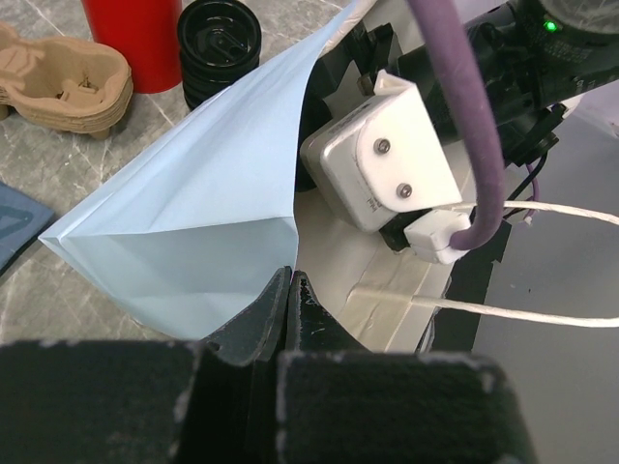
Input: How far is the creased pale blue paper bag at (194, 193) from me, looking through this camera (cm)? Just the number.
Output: 15.9
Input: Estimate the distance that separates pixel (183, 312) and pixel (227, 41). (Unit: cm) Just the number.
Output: 33.5
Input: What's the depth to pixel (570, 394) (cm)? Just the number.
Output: 41.6
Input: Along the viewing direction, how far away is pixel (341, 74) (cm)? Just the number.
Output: 18.5
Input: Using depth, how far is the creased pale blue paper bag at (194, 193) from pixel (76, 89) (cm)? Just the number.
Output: 37.7
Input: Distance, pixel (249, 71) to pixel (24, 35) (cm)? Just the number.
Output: 31.1
